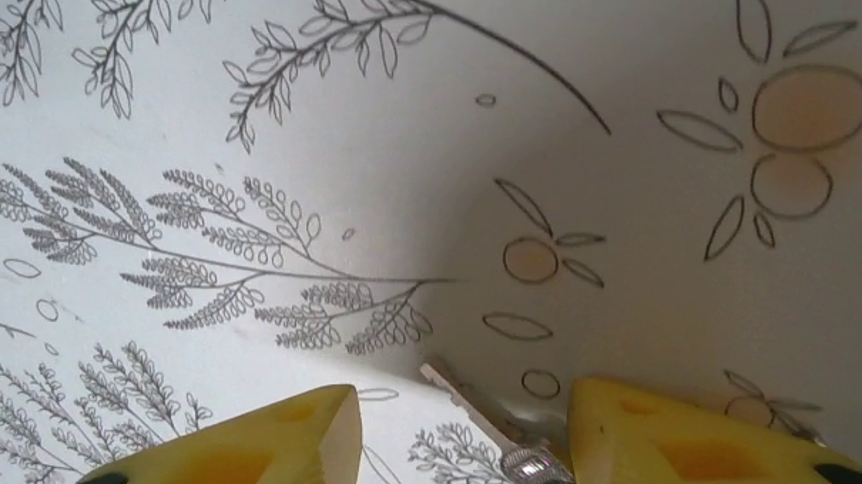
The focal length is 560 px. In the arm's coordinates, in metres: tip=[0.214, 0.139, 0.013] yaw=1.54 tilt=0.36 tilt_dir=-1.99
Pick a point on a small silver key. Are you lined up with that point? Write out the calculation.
Small silver key: pixel (527, 466)
Spot straight below the gripper: (476, 389)
Offset right in the picture ≈ 0.009 m
Offset up in the picture ≈ -0.015 m
Picture right, in the arm's axes = (cos(yaw), sin(yaw)) = (cos(1.54), sin(1.54)) = (0.031, 1.000)
Picture up, in the arm's axes = (-sin(yaw), cos(yaw)) = (-1.000, 0.031)
Move = offset right * picture right + offset up * picture up = 0.009 * (0.031, 1.000) + (-0.015) * (-1.000, 0.031) = (0.015, 0.009) m
Goal = tip + move = (0.214, 0.139) + (0.015, 0.009) = (0.229, 0.148) m
Distance to move = sqrt(0.015^2 + 0.009^2) = 0.017 m
Lined up (within 0.02 m)? 0.017 < 0.02, so yes
